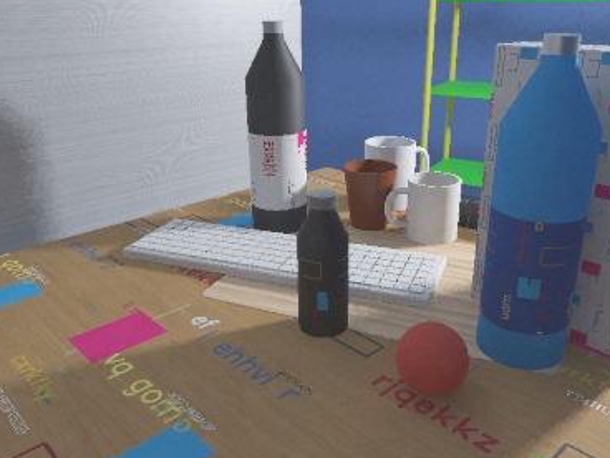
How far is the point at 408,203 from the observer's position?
2.793 ft

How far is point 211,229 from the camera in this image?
34.16 inches

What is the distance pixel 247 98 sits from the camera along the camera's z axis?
836mm

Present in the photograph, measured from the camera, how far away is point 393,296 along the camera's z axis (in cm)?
67.7

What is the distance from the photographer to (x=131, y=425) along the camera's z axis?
0.499m

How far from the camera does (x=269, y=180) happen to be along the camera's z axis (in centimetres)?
85.9

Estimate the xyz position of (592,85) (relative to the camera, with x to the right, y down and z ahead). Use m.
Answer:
(0.266, -0.133, 0.519)

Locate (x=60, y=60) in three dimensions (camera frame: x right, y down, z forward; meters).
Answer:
(-0.383, -0.264, 0.907)

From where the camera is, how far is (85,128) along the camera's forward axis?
962 millimetres

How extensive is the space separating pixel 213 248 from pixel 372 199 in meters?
0.251

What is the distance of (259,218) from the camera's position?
0.893 metres

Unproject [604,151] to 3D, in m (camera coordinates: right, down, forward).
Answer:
(0.281, -0.072, 0.527)

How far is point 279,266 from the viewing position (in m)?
0.747
